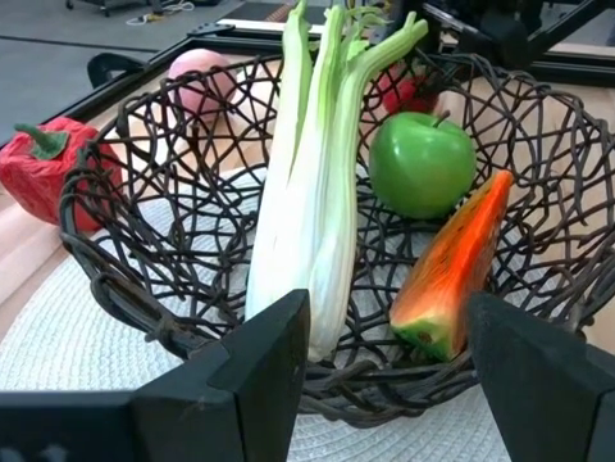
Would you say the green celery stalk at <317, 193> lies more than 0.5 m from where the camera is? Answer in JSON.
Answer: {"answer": false}
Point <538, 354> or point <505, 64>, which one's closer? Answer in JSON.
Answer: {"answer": "point <538, 354>"}
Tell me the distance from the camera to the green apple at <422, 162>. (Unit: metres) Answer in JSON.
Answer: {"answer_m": 0.283}
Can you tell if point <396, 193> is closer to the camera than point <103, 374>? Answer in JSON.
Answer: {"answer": false}
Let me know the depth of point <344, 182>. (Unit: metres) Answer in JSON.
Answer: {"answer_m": 0.239}
